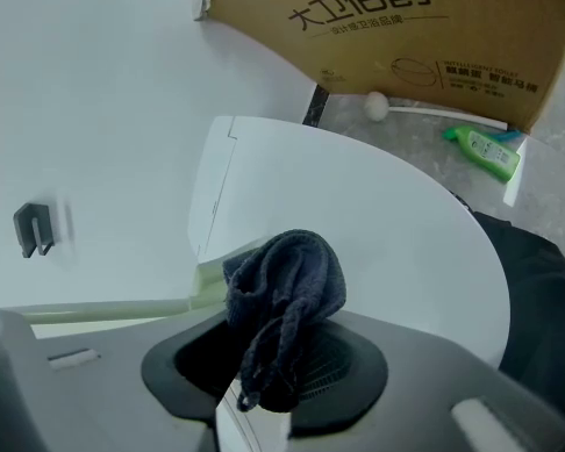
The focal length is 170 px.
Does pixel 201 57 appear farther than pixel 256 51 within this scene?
No

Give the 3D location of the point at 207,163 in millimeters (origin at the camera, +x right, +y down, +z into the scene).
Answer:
(-205, -173, 436)

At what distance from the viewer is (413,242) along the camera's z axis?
0.428 feet

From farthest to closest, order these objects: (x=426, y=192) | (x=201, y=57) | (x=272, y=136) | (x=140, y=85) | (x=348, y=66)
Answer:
(x=348, y=66)
(x=201, y=57)
(x=140, y=85)
(x=272, y=136)
(x=426, y=192)

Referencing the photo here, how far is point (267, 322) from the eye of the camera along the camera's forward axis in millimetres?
80

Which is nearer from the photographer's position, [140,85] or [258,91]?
[140,85]

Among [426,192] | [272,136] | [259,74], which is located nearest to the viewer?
[426,192]

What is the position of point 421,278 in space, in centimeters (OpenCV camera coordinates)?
(11.6, 4.4, 12.6)

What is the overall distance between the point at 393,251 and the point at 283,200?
146mm

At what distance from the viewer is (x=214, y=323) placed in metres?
0.071

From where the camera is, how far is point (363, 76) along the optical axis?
46.1 cm

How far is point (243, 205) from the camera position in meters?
0.307

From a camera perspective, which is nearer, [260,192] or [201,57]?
[260,192]

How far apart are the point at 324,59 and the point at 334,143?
0.552 m

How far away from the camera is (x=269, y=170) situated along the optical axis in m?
0.257

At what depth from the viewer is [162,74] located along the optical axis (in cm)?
34.4

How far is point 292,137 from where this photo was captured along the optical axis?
221 millimetres

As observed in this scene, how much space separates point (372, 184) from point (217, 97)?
1.940 ft

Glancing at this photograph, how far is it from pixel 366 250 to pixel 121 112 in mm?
677

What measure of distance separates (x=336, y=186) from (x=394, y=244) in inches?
3.17

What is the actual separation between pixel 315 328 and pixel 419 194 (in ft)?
0.425

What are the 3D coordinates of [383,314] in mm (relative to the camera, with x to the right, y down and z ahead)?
(95, 83, 146)

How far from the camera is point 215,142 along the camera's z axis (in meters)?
0.404
